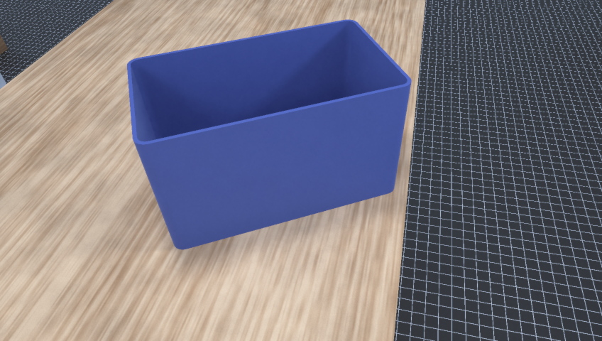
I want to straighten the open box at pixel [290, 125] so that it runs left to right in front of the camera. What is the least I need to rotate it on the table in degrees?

18

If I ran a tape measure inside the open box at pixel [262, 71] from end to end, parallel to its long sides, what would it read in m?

0.24

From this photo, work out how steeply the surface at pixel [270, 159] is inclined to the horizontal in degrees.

90

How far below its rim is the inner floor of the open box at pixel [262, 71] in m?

0.14

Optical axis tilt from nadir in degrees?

46

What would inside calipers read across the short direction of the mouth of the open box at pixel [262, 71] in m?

0.14

